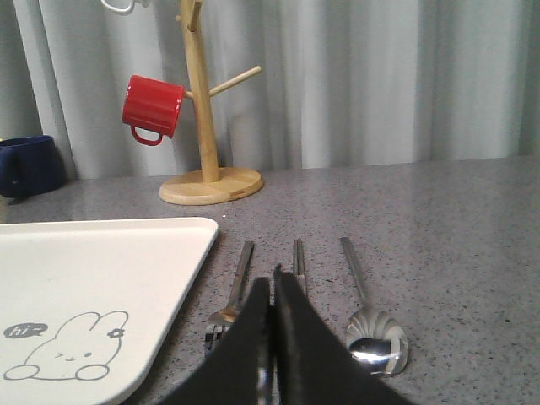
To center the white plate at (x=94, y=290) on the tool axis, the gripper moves 14.9 cm left and 12.9 cm down.
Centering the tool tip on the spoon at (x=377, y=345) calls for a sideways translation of 6.2 cm right.
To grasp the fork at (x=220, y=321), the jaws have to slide left.
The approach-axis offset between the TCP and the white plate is 20.1 cm.
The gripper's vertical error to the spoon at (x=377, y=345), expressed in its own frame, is 10.1 cm down.
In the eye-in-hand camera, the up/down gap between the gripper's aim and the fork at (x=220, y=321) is 10.4 cm down.
